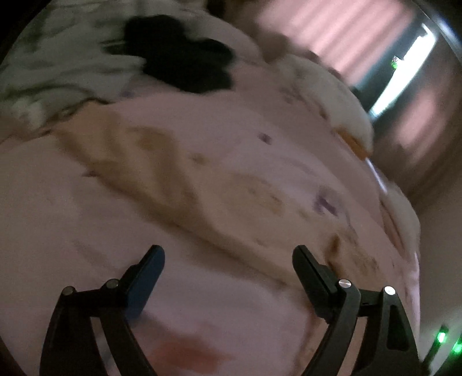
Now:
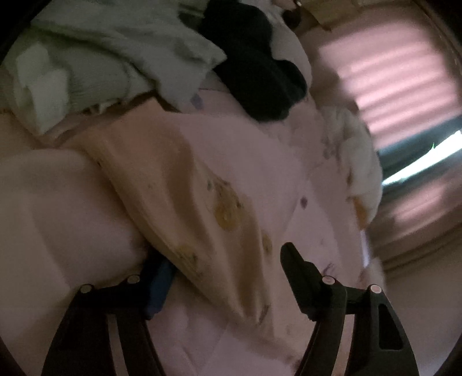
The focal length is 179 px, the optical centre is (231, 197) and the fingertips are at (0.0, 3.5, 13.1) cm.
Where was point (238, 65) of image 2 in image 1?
[159, 61]
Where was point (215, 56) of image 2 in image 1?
[134, 63]
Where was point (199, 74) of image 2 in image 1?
[121, 78]
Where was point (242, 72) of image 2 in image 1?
[164, 63]
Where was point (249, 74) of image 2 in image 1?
[169, 62]
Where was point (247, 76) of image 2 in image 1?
[168, 64]
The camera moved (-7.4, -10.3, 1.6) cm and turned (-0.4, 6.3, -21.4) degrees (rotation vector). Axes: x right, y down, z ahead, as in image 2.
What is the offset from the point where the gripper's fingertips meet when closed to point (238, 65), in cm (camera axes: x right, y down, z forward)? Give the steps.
Match in image 1: (159, 61)
Lens distortion: too large to triangulate
Depth ≈ 22.9 cm
Right of the camera ≈ 1.2 cm
Down from the camera ≈ -21.1 cm
From the fingertips = (right, down, depth) - fingertips = (1.2, -21.1, 22.9) - (0.0, 3.5, 13.1) = (1.2, -24.6, 9.8) cm
Between the fingers? no
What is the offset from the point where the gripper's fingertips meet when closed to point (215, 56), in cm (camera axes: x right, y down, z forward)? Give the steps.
Match in image 1: (134, 63)
Lens distortion: too large to triangulate
Depth ≈ 16.3 cm
Right of the camera ≈ -1.8 cm
Down from the camera ≈ -16.6 cm
From the fingertips = (right, down, depth) - fingertips = (-1.8, -16.6, 16.3) - (0.0, 3.5, 13.1) = (-1.8, -20.1, 3.2) cm
Between the fingers? no
